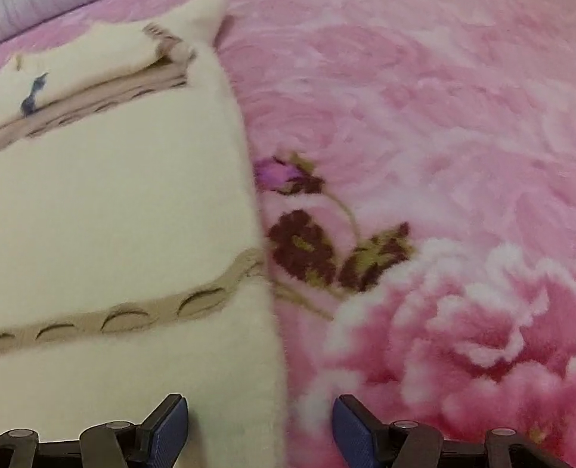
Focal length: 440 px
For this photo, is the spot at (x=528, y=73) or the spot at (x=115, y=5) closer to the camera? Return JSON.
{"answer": "spot at (x=528, y=73)"}
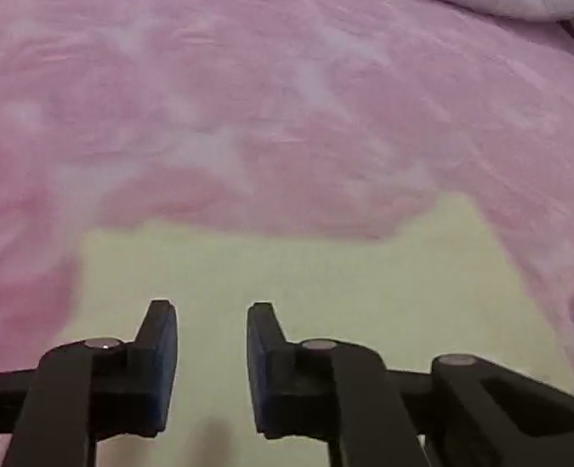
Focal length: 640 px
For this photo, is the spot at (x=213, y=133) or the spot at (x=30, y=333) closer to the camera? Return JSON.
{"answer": "spot at (x=30, y=333)"}
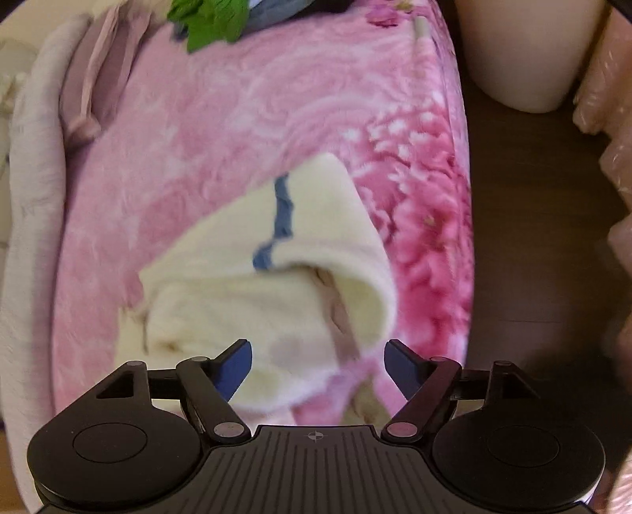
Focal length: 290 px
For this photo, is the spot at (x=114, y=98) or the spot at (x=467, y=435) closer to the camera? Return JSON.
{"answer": "spot at (x=467, y=435)"}
